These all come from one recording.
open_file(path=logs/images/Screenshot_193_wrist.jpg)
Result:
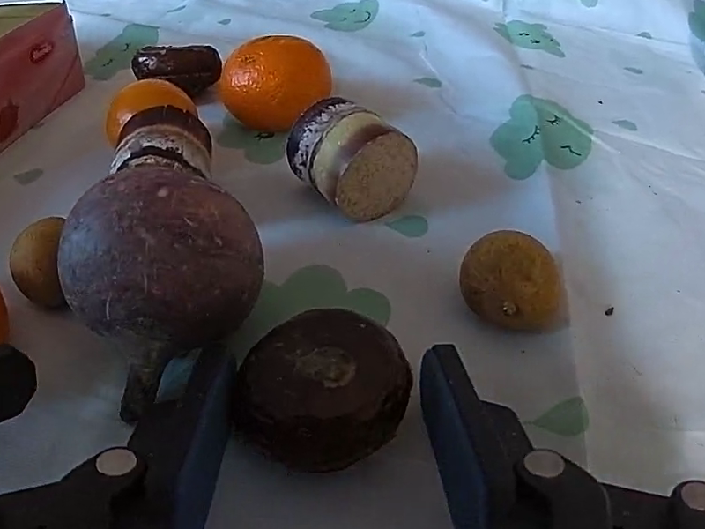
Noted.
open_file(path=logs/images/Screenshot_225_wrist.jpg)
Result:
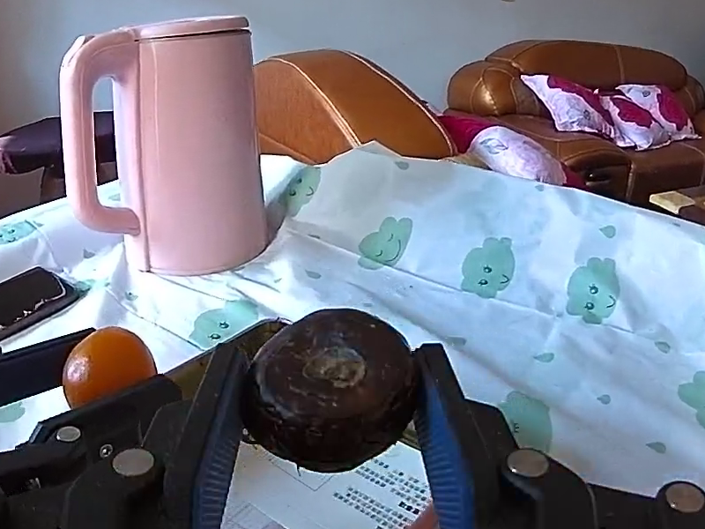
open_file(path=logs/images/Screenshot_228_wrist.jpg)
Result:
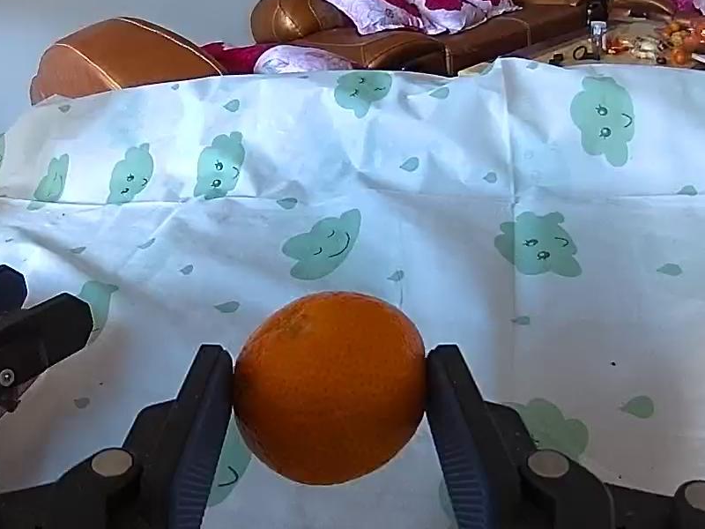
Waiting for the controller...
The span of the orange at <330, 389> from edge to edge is 4.1 centimeters.
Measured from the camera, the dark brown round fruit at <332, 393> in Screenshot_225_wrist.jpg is 10.1 centimeters away.
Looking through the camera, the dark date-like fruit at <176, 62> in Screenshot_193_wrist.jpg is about 23.1 centimeters away.
